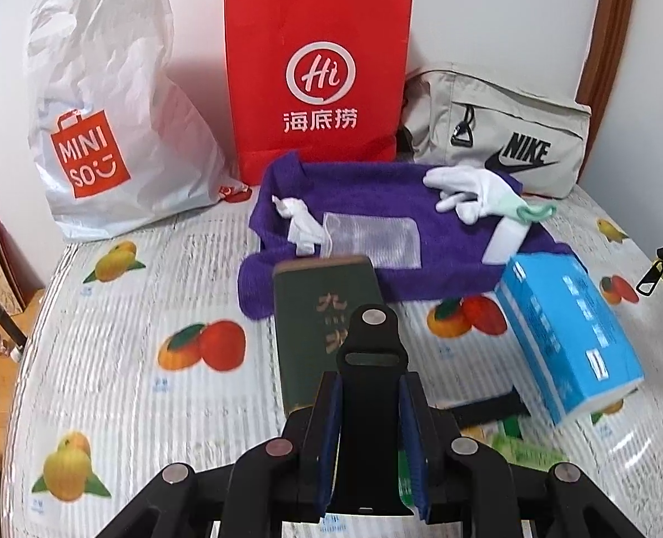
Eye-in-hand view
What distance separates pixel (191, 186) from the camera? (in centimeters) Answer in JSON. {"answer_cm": 39}
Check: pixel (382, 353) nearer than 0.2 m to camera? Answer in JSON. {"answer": true}
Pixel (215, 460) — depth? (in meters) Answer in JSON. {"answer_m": 0.21}
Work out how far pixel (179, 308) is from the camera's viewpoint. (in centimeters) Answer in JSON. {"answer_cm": 31}
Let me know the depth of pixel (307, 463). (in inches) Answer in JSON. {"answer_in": 3}
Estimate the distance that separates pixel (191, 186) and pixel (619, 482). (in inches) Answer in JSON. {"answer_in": 22}
